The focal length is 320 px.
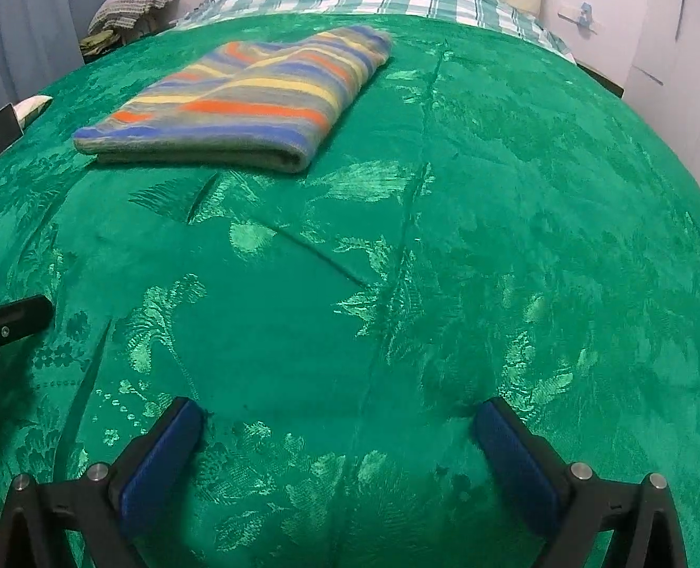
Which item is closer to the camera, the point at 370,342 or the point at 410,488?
the point at 410,488

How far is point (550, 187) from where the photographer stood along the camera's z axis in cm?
15.9

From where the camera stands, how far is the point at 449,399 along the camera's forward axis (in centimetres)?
9.0

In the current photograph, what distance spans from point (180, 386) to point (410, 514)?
3.10 inches

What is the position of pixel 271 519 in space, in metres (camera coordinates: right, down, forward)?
(-0.021, 0.063, 0.069)

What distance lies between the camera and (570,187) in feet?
0.53

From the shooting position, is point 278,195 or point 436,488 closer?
point 436,488

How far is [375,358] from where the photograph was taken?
9.7 cm

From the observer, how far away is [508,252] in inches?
4.90

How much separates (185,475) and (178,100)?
0.737 ft

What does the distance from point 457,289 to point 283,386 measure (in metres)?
0.07

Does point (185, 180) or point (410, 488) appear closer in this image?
point (410, 488)

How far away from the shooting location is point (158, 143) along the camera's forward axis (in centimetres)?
14.5

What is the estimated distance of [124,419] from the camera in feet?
0.26

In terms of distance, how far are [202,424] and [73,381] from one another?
2.25 inches

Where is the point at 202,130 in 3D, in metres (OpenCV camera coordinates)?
(-0.076, -0.083, 0.145)

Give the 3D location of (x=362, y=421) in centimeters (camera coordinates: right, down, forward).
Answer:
(0.4, 3.9, 8.6)

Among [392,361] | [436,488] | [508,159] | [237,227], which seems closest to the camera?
[436,488]

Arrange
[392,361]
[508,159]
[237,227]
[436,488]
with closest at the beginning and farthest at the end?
[436,488] < [392,361] < [237,227] < [508,159]

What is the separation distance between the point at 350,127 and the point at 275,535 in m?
0.19

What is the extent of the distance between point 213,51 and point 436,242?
313 mm

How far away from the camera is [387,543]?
6.6 centimetres

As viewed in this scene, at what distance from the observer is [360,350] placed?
0.10 meters
